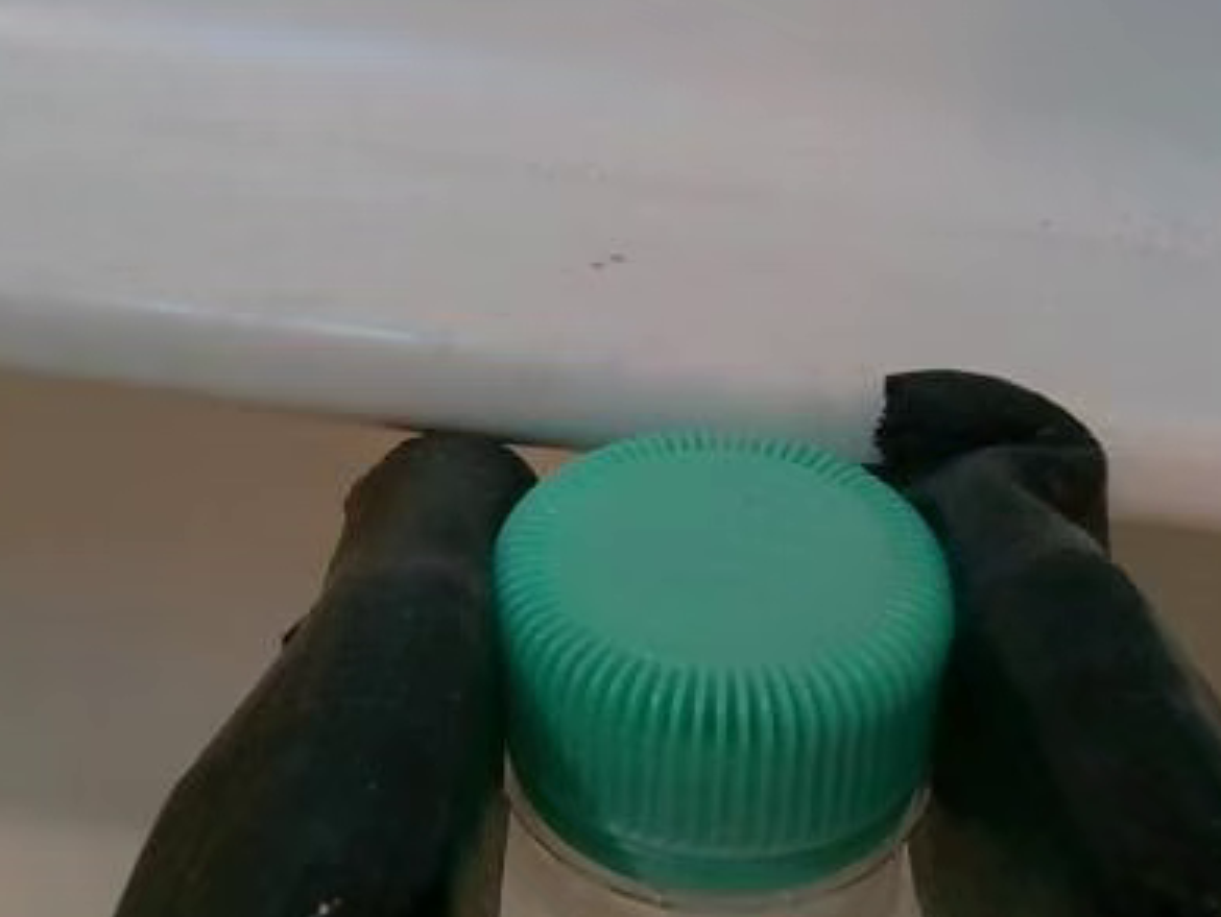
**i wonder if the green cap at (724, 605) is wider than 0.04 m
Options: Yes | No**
No

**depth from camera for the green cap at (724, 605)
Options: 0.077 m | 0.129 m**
0.077 m

